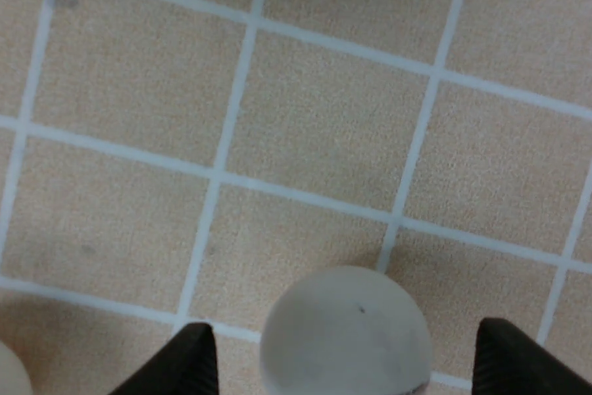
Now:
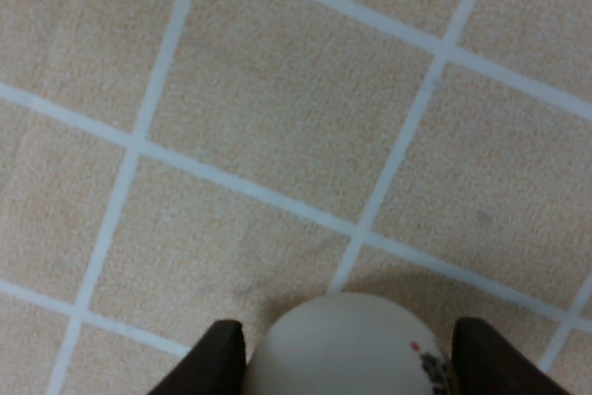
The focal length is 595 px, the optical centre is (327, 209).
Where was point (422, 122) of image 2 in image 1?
[18, 184]
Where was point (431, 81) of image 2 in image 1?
[17, 152]
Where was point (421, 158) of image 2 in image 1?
[25, 211]
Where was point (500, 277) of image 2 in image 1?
[115, 296]
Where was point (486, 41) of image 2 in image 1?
[51, 117]
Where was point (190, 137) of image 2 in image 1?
out of view
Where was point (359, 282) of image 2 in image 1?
[0, 318]
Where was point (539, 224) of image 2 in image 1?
[134, 249]
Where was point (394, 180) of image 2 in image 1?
[8, 232]
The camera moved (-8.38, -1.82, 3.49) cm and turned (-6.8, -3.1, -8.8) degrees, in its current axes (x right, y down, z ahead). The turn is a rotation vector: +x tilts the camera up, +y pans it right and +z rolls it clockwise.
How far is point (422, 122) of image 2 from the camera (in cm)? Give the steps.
In image 1: (18, 184)
Lens distortion: small
Without the rotation = (18, 184) rotated by (6.8, 3.1, 8.8) degrees = (66, 70)
Shift in x = 66 − 422 = -356 px
Pixels from centre = 66 − 327 = -261 px
Depth = (focal length × move right − pixels from centre × move ahead) ÷ shift = (595 × (-8.38) − (-261) × 3.49) ÷ (-356) = (-4986.1 − (-910.89)) ÷ (-356) = -4075.21 ÷ (-356) = 11.4 cm
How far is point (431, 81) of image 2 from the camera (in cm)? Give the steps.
In image 1: (17, 152)
Lens distortion: small
Without the rotation = (17, 152) rotated by (6.8, 3.1, 8.8) degrees = (68, 38)
Shift in x = 68 − 431 = -363 px
Pixels from centre = 68 − 327 = -259 px
Depth = (focal length × move right − pixels from centre × move ahead) ÷ shift = (595 × (-8.38) − (-259) × 3.49) ÷ (-363) = (-4986.1 − (-903.91)) ÷ (-363) = -4082.19 ÷ (-363) = 11.2 cm
